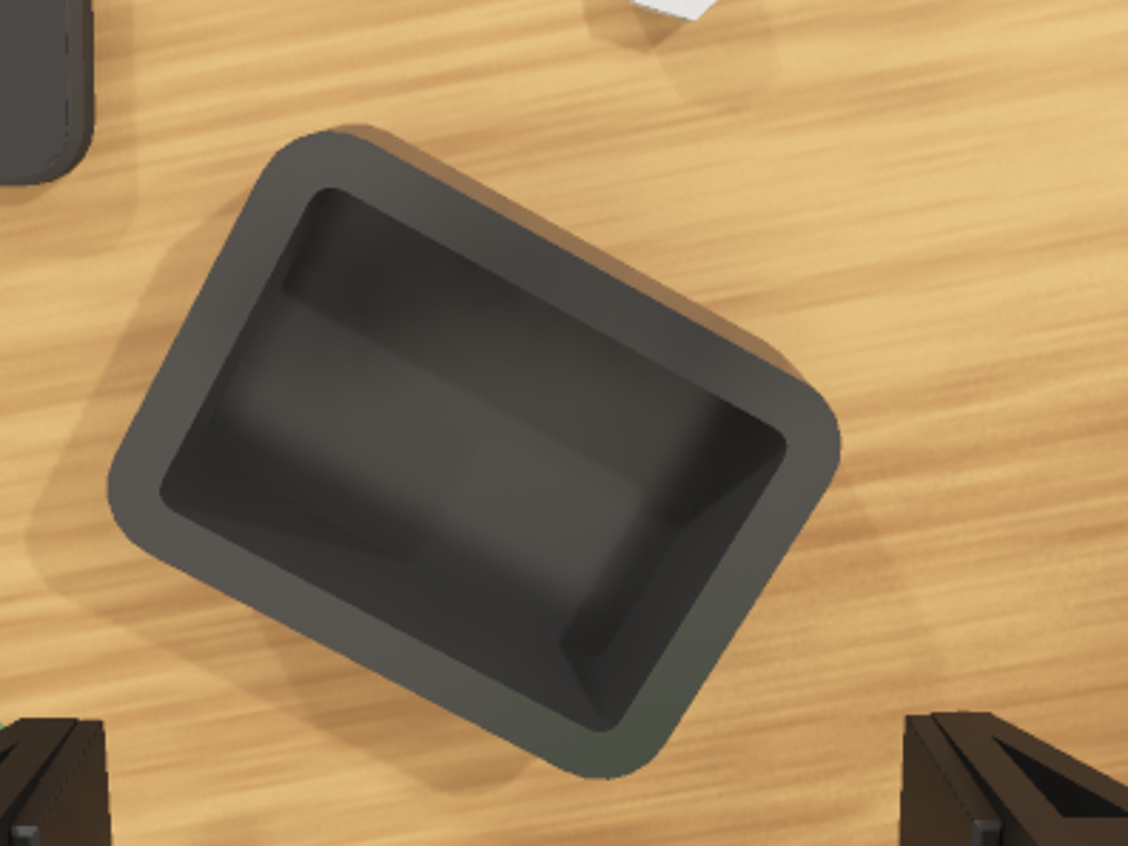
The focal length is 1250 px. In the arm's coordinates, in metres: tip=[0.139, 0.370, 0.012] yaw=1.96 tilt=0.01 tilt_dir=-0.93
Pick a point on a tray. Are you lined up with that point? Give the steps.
Tray: pixel (471, 451)
Spot straight below the gripper: (508, 454)
Gap right in the image ≈ -0.006 m
Gap up in the image ≈ 0.000 m
Image right, in the arm's axes = (cos(yaw), sin(yaw)) = (cos(1.96), sin(1.96)) = (-0.379, 0.925)
Image up, in the arm's axes = (-sin(yaw), cos(yaw)) = (-0.925, -0.379)
Move = gap right * image right + gap up * image up = -0.006 * (-0.379, 0.925) + 0.000 * (-0.925, -0.379) = (0.002, -0.006) m
Target = tip + move = (0.139, 0.370) + (0.002, -0.006) = (0.141, 0.364) m
Distance to move = sqrt(0.002^2 + (-0.006)^2) = 0.006 m
Lined up (within 0.02 m)? 0.006 < 0.02, so yes
